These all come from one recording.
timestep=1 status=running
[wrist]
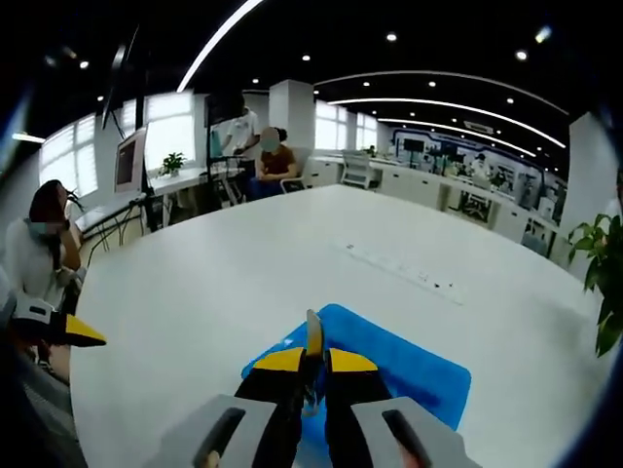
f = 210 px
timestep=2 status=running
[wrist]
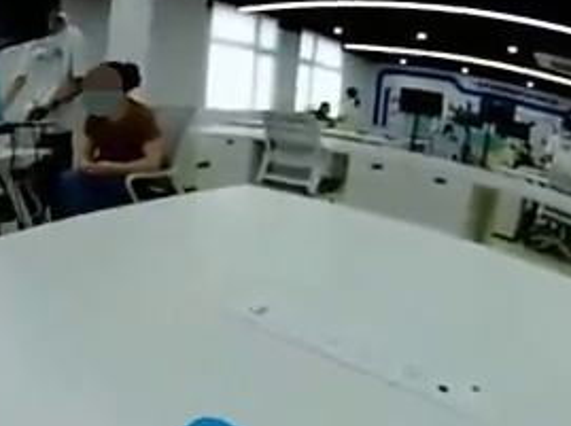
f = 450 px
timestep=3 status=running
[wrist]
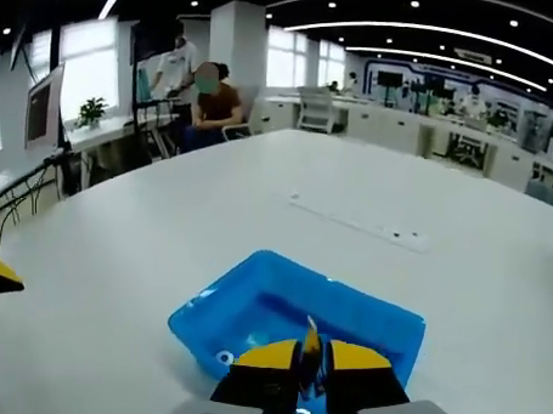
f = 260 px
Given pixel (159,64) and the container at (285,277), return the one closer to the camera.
the container at (285,277)
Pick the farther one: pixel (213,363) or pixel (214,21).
pixel (214,21)
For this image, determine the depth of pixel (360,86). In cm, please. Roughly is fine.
509 cm
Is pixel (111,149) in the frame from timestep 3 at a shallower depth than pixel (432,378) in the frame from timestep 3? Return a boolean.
false
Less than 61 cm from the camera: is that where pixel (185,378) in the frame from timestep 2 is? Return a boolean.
true
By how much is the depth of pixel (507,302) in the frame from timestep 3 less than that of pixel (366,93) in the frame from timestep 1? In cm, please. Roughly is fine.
342 cm
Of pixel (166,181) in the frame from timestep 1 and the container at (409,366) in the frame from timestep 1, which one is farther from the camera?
pixel (166,181) in the frame from timestep 1
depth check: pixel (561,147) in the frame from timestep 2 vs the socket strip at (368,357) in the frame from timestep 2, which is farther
pixel (561,147) in the frame from timestep 2
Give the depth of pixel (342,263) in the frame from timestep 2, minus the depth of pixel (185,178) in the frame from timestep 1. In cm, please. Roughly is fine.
-113 cm
